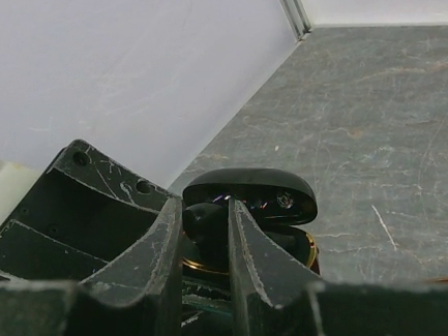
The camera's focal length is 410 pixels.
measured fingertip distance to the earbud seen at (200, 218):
4 millimetres
